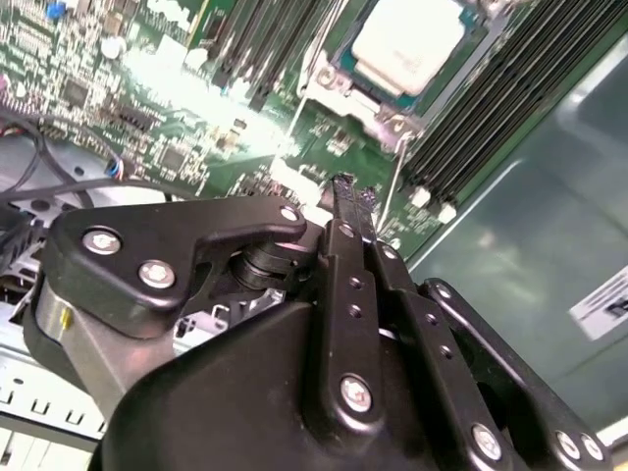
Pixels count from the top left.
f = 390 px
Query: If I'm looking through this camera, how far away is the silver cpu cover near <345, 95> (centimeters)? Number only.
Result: 20.1
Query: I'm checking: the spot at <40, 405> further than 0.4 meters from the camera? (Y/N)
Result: N.
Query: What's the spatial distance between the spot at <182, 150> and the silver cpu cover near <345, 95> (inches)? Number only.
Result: 3.8
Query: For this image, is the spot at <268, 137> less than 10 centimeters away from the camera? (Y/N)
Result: N.
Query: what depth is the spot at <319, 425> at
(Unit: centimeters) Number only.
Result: 5.9
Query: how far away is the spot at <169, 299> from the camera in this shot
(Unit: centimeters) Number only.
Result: 6.7
